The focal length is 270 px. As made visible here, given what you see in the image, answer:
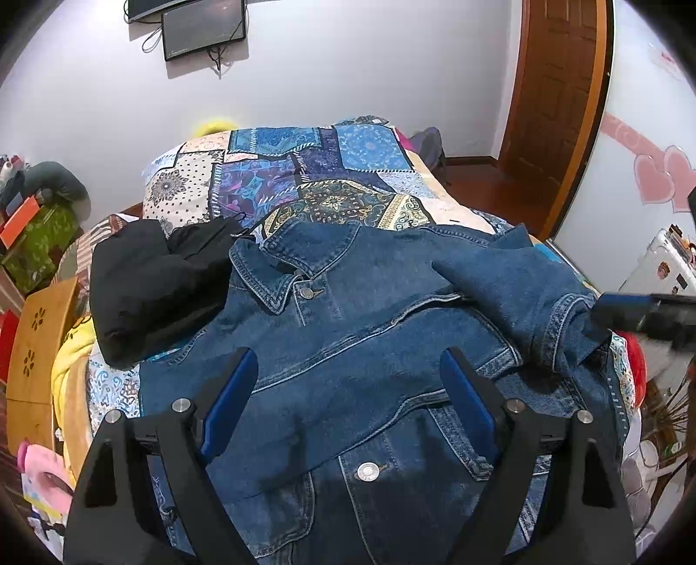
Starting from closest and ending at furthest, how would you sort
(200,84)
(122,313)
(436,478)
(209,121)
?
(436,478)
(122,313)
(200,84)
(209,121)

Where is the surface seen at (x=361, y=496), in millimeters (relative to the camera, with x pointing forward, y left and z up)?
(146, -8, -153)

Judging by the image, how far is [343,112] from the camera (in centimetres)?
133.0

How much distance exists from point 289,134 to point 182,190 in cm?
33.9

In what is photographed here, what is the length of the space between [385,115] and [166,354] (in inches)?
65.87

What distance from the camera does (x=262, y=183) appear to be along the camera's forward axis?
46.4 centimetres

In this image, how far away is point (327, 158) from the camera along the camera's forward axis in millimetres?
623

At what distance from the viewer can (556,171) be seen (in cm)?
139.8

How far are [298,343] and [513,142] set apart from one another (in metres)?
2.308

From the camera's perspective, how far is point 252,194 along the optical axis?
45.8 cm

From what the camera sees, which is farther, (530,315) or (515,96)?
(515,96)

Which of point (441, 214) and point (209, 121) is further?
point (209, 121)

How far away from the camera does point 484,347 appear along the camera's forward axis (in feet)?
0.637

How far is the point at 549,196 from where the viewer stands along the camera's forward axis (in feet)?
5.034

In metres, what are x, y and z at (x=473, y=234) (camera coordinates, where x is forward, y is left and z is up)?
(0.327, -0.163, 0.064)

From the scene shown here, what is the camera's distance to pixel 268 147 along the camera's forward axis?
636 mm

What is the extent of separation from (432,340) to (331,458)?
0.424 ft

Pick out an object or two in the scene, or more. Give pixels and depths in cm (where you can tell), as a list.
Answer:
- black garment (147,286): 26.8 cm
- blue denim jacket (348,330): 26.5 cm
- patchwork quilt (304,173)
- door (556,108)
- wooden stool (39,347)
